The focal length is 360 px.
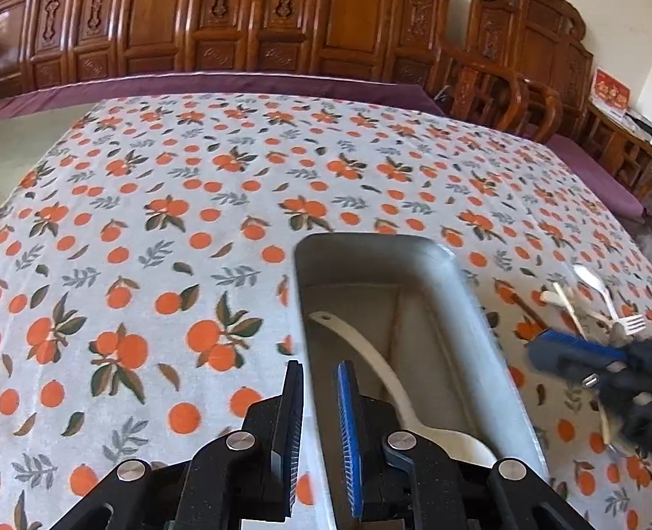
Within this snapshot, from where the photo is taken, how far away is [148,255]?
0.284 m

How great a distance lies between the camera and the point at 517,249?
379mm

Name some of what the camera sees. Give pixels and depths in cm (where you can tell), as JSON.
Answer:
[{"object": "grey tray", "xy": [363, 241], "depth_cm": 26.3}, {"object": "white fork", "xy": [631, 323]}, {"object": "orange-patterned tablecloth", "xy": [147, 235], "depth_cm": 30.0}]

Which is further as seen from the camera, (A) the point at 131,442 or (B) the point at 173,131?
(B) the point at 173,131

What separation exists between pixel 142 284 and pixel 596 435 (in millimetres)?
406

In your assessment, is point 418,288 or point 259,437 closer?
point 259,437

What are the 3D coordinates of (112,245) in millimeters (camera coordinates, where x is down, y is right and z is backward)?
(-20, -194, -285)

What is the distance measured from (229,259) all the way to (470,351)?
8.04 inches

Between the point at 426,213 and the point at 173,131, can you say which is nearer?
the point at 426,213

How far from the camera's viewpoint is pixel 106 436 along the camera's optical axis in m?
0.172

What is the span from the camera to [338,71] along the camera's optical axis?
115.0cm

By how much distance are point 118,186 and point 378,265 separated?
29.8 cm

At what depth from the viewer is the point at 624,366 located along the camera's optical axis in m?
0.116

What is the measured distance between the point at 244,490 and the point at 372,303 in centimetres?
22.5

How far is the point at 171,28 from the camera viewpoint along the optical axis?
97.3 cm

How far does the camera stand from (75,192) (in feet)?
1.098

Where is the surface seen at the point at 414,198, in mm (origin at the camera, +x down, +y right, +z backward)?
(-80, 106, -414)

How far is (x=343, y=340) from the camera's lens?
9.93 inches
